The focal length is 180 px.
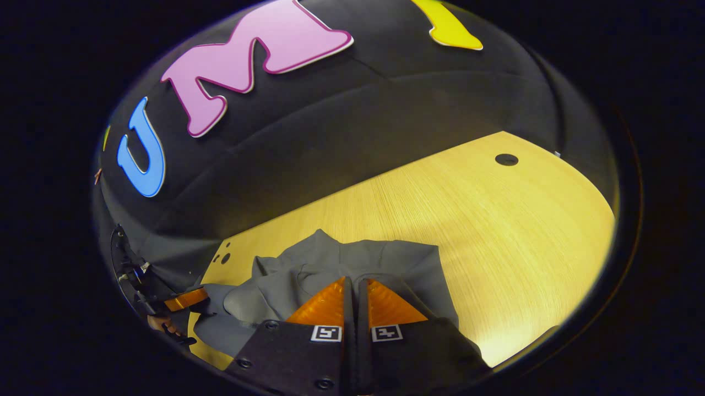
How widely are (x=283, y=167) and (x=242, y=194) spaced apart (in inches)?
5.82

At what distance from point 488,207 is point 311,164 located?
13.02 inches

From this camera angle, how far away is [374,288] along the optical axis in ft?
0.383

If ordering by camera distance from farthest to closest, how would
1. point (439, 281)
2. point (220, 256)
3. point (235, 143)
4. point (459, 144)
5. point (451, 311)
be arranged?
point (220, 256) > point (459, 144) > point (235, 143) > point (439, 281) > point (451, 311)

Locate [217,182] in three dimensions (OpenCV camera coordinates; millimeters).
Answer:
(-324, -55, 330)

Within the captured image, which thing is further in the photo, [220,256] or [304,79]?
[220,256]

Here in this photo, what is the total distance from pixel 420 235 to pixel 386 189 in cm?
15.0

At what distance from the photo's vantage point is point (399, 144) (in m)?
0.340

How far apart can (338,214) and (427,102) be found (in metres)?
0.311

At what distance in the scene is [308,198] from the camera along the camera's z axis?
425mm

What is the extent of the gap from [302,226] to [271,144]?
21.1 centimetres

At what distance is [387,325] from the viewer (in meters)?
0.065

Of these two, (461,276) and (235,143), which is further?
(235,143)

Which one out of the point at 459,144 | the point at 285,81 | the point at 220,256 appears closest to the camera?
the point at 285,81

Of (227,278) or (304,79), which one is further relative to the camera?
(227,278)

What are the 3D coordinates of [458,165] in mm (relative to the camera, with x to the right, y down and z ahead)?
(207, -82, 299)

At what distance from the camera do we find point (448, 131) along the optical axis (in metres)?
0.319

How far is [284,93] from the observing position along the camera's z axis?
0.224 meters

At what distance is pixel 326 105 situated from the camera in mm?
256

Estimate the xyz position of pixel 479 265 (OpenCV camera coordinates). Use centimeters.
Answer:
(14.0, 7.9, 14.8)

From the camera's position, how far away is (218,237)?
52.2 cm

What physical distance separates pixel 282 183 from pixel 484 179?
0.405 m

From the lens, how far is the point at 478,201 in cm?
21.6
